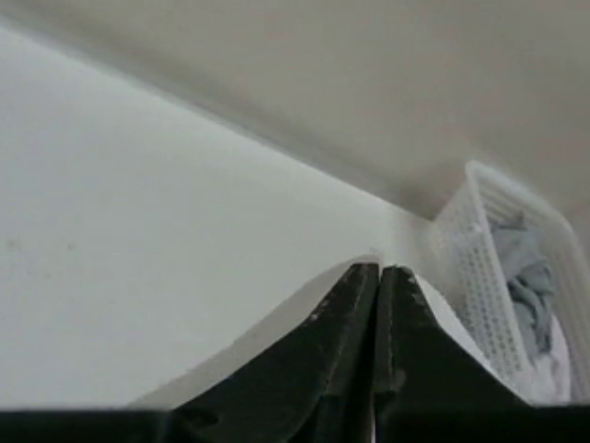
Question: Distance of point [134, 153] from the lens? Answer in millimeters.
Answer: about 683 millimeters

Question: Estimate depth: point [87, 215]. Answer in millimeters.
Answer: about 615 millimeters

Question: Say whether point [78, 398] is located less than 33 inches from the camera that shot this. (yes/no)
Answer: yes

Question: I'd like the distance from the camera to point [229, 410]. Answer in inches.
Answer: about 3.1 inches

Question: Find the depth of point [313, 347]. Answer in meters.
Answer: about 0.100 meters

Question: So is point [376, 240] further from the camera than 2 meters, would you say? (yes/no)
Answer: no

